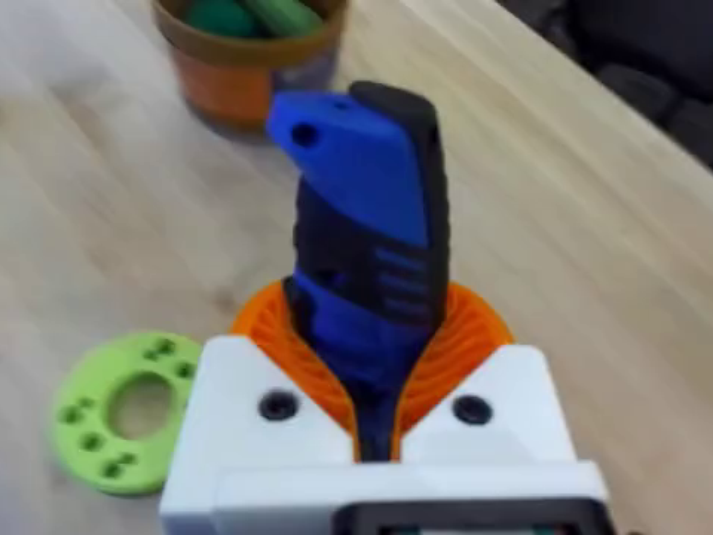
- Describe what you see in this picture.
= Your white and orange gripper is at a blue and black handle-like object above a pale wooden table, with a green ring with holes to the left and a brownish-orange container holding green items behind.
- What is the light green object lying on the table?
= A flat ring with small holes
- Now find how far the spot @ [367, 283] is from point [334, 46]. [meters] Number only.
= 0.268
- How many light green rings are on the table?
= There is one light green ring.
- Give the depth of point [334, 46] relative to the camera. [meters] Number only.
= 0.376
